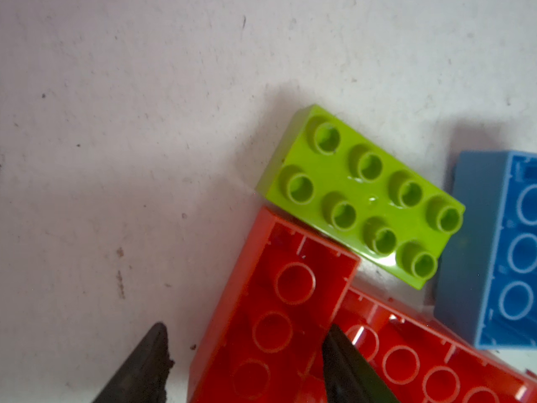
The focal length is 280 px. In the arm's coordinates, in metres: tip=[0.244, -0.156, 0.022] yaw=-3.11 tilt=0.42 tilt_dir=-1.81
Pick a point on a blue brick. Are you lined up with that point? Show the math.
Blue brick: pixel (505, 257)
Going straight down, the gripper lands at: (242, 344)
Gap right in the picture: about 0.091 m
Gap up in the picture: about 0.026 m
Picture right, in the arm's axes = (cos(yaw), sin(yaw)) = (cos(-3.11), sin(-3.11)) = (-1.000, -0.032)
Picture up, in the arm's axes = (-sin(yaw), cos(yaw)) = (0.032, -1.000)
Move = gap right * picture right + gap up * picture up = 0.091 * (-1.000, -0.032) + 0.026 * (0.032, -1.000) = (-0.090, -0.029) m
Target = tip + move = (0.244, -0.156) + (-0.090, -0.029) = (0.154, -0.185) m
Distance to move = sqrt((-0.090)^2 + (-0.029)^2) = 0.095 m
Lined up (within 0.02 m)? 0.095 >= 0.02, so no
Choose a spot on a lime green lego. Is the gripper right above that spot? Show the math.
Lime green lego: pixel (332, 178)
Going straight down, the gripper lands at: (242, 344)
Gap right in the picture: about 0.028 m
Gap up in the picture: about 0.052 m
Picture right, in the arm's axes = (cos(yaw), sin(yaw)) = (cos(-3.11), sin(-3.11)) = (-1.000, -0.032)
Picture up, in the arm's axes = (-sin(yaw), cos(yaw)) = (0.032, -1.000)
Move = gap right * picture right + gap up * picture up = 0.028 * (-1.000, -0.032) + 0.052 * (0.032, -1.000) = (-0.026, -0.053) m
Target = tip + move = (0.244, -0.156) + (-0.026, -0.053) = (0.218, -0.209) m
Distance to move = sqrt((-0.026)^2 + (-0.053)^2) = 0.059 m
Lined up (within 0.02 m)? 0.059 >= 0.02, so no
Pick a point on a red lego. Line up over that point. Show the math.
Red lego: pixel (288, 285)
Going straight down, the gripper lands at: (242, 344)
Gap right in the picture: about 0.014 m
Gap up in the picture: about 0.021 m
Picture right, in the arm's axes = (cos(yaw), sin(yaw)) = (cos(-3.11), sin(-3.11)) = (-1.000, -0.032)
Picture up, in the arm's axes = (-sin(yaw), cos(yaw)) = (0.032, -1.000)
Move = gap right * picture right + gap up * picture up = 0.014 * (-1.000, -0.032) + 0.021 * (0.032, -1.000) = (-0.013, -0.021) m
Target = tip + move = (0.244, -0.156) + (-0.013, -0.021) = (0.231, -0.177) m
Distance to move = sqrt((-0.013)^2 + (-0.021)^2) = 0.025 m
Lined up before moving (within 0.02 m)? 0.025 >= 0.02, so no
